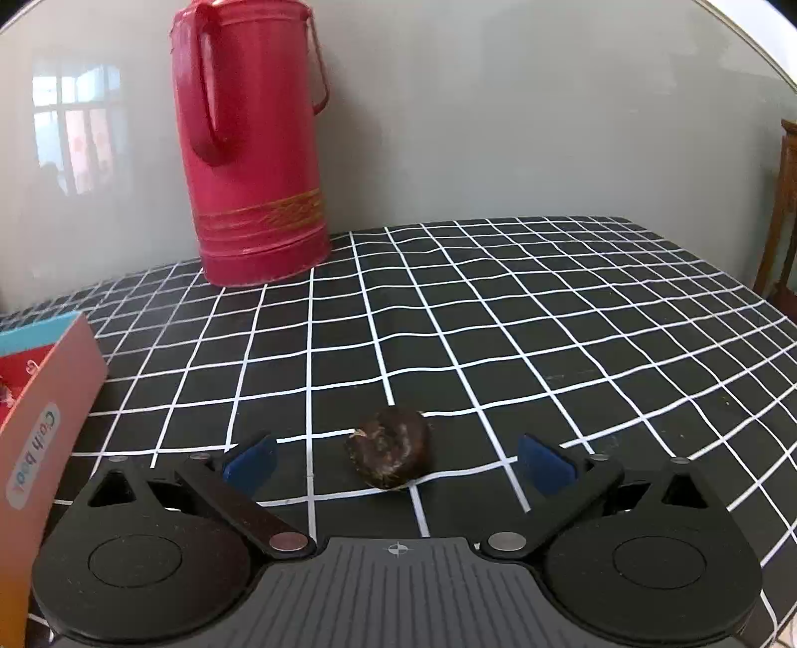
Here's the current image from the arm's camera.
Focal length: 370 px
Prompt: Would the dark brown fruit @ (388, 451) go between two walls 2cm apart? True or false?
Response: false

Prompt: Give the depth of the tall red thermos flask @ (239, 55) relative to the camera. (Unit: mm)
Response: Around 219mm.

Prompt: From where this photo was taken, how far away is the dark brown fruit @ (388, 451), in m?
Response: Its depth is about 0.151m.

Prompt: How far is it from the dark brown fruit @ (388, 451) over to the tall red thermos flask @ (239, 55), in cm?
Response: Approximately 32.2cm.

